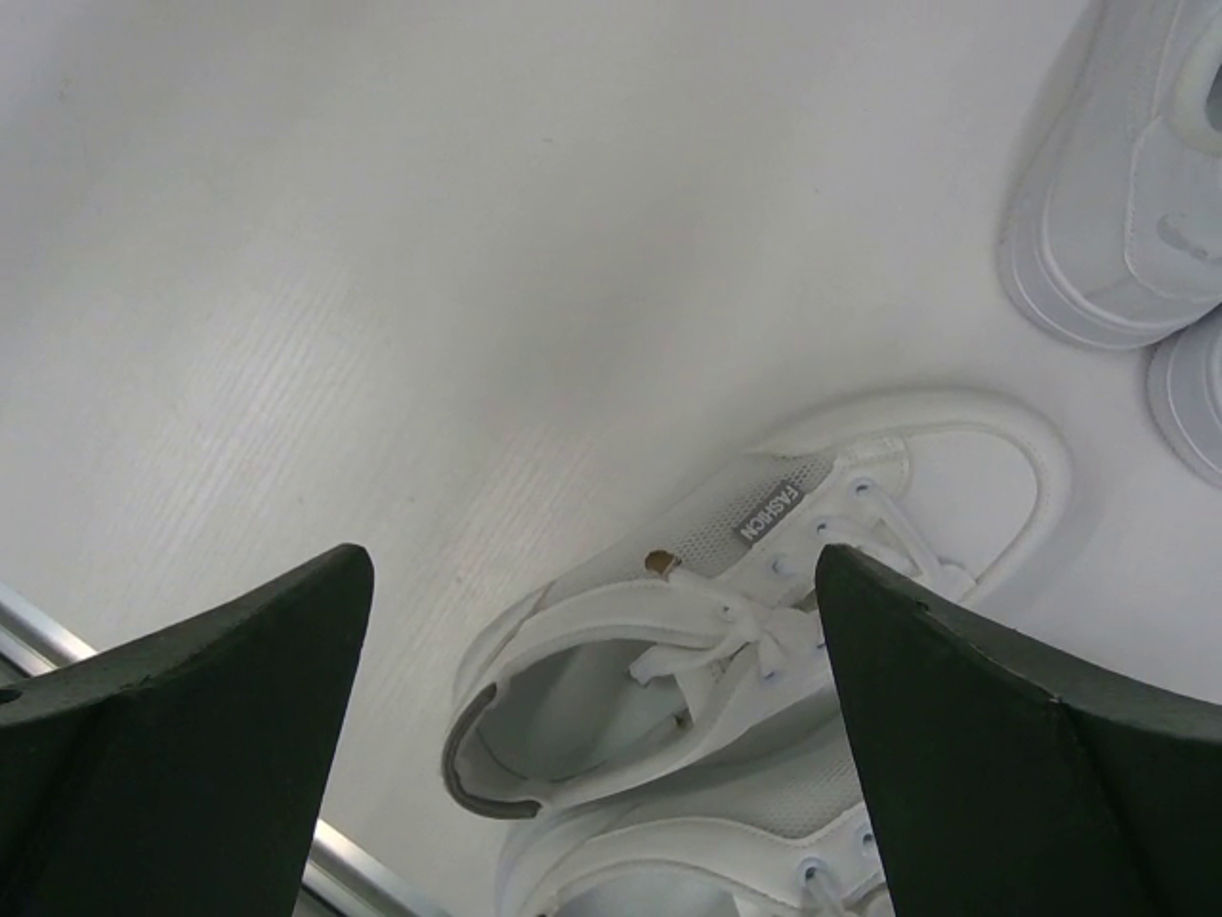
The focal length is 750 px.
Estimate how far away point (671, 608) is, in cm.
22.6
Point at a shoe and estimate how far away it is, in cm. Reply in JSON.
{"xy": [663, 654], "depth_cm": 22.7}
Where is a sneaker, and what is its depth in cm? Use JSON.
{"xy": [770, 839], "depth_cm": 22.0}
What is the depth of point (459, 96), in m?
0.33
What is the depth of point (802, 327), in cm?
30.3
